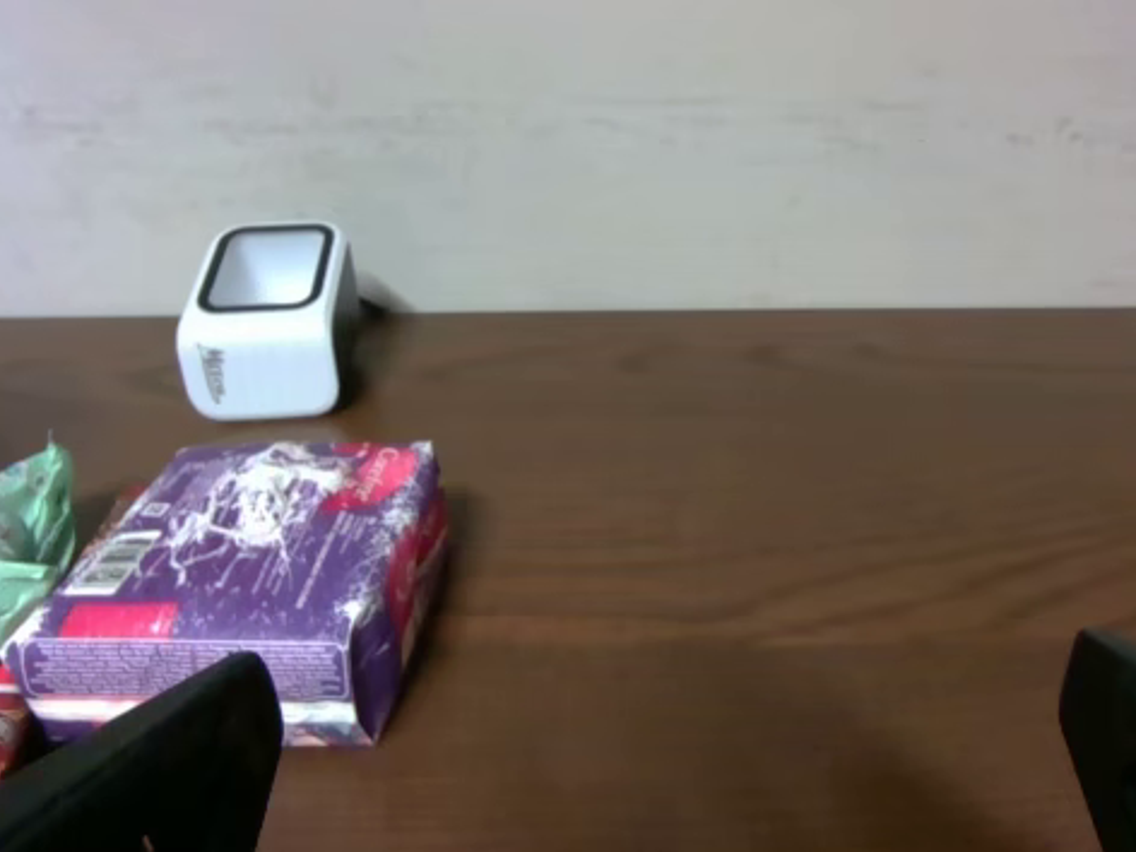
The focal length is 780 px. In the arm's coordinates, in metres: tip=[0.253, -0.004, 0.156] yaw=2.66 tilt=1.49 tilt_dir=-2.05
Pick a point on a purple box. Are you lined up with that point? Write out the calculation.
Purple box: pixel (265, 557)
Spot straight below the gripper: below the image
Gap right in the image ≈ -0.139 m
Gap up in the image ≈ 0.151 m
Image right, in the arm's axes = (cos(yaw), sin(yaw)) = (cos(2.66), sin(2.66)) = (-0.886, 0.463)
Image up, in the arm's axes = (-sin(yaw), cos(yaw)) = (-0.463, -0.886)
Move = gap right × image right + gap up × image up = -0.139 × (-0.886, 0.463) + 0.151 × (-0.463, -0.886) = (0.053, -0.198) m
New position = tip + move = (0.253, -0.004) + (0.053, -0.198) = (0.306, -0.202) m
Length of the move = √(0.053² + (-0.198)²) = 0.205 m
Lined up (within 0.02 m)? 0.205 ≥ 0.02, so no
